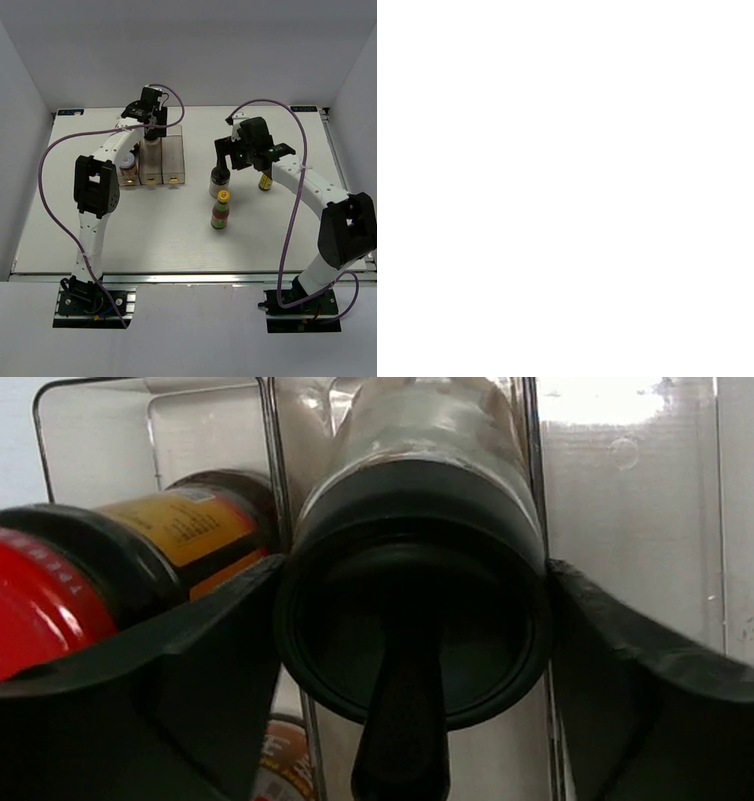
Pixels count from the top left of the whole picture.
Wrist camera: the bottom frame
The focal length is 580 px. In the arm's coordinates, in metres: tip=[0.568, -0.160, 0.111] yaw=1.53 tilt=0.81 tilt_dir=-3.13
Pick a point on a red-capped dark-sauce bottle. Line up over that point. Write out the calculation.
Red-capped dark-sauce bottle: pixel (37, 604)
Spot straight below the gripper: (416, 569)
Offset right in the image ≈ -0.068 m
Offset up in the image ≈ 0.001 m
Image right, in the arm's axes = (cos(yaw), sin(yaw)) = (cos(1.53), sin(1.53)) = (0.041, 0.999)
Image up, in the arm's axes = (-sin(yaw), cos(yaw)) = (-0.999, 0.041)
Move = offset right × image right + offset up × image up = -0.068 × (0.041, 0.999) + 0.001 × (-0.999, 0.041) = (-0.004, -0.068) m
Target = tip + move = (0.568, -0.160) + (-0.004, -0.068) = (0.564, -0.228) m
Length of the move = √((-0.004)² + (-0.068)²) = 0.068 m
Lined up to begin with (within 0.02 m)? 0.068 ≥ 0.02, so no
